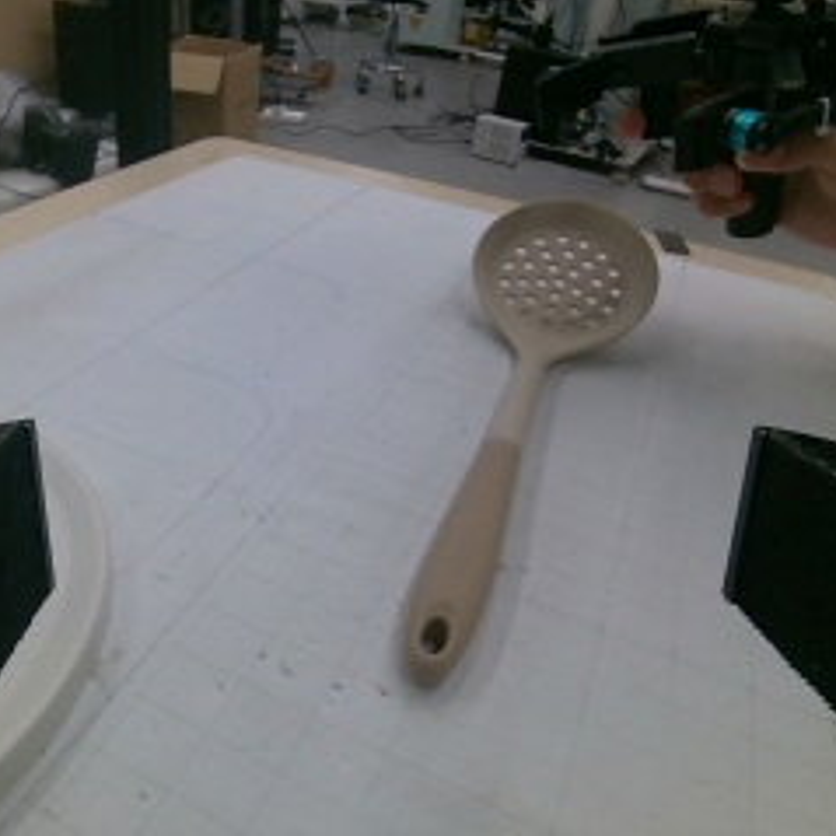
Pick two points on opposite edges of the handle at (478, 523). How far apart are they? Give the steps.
Physical span ~ 2.0 cm
Edges: (448, 513), (501, 531)
Span in the image = sqrt((501 - 448)**2 + (531 - 513)**2) = 56 px
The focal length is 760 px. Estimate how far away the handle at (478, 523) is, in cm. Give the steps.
Distance = focal length * physical span / span in the image = 760 * 2.0 / 56 = 27.1 cm
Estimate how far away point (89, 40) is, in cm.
276.9
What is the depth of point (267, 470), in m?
0.32
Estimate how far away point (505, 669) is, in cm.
24.5
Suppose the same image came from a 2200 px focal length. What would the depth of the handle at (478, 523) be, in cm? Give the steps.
Distance = focal length * physical span / span in the image = 2200 * 2.0 / 56 = 78.6 cm
